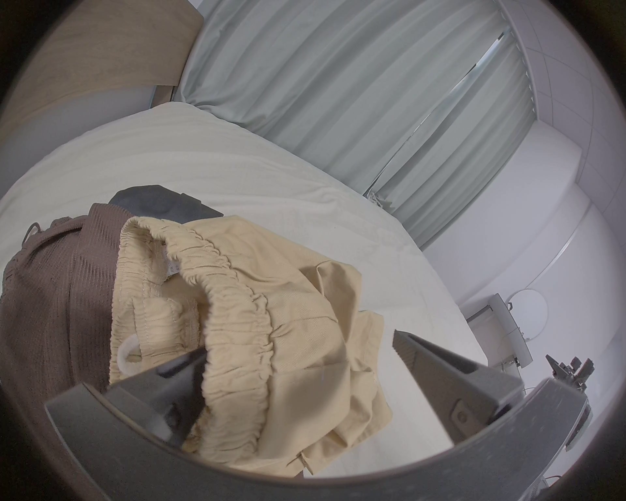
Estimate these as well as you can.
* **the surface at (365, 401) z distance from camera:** 12 cm
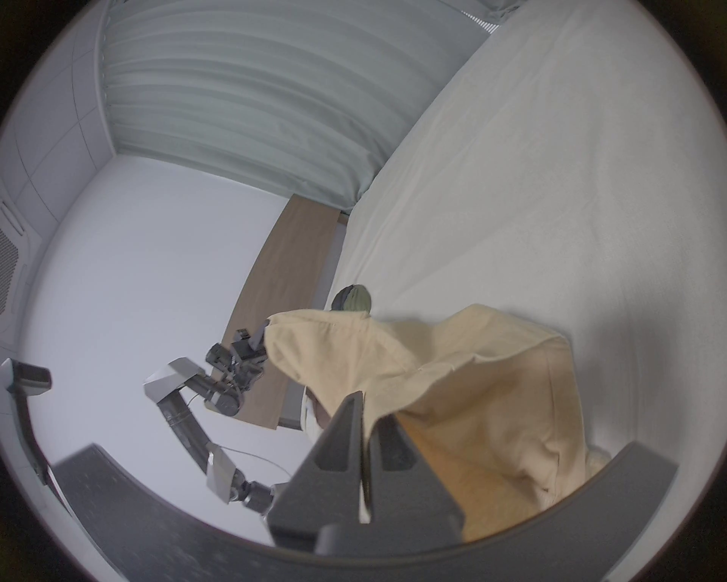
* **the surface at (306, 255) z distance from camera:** 122 cm
